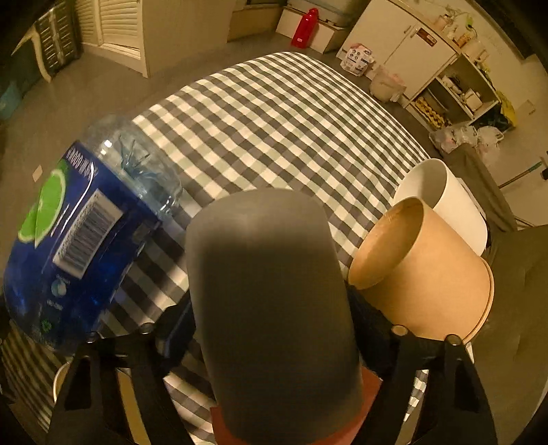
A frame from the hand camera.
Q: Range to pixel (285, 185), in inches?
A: 5.9 inches.
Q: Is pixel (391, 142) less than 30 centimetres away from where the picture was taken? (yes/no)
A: Yes.
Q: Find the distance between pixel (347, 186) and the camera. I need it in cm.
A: 16.8 centimetres.
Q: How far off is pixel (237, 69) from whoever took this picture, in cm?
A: 17.8 centimetres.
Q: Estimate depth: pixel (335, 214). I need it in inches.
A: 6.1 inches.
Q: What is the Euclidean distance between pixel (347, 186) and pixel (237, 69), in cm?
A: 17.1 centimetres.
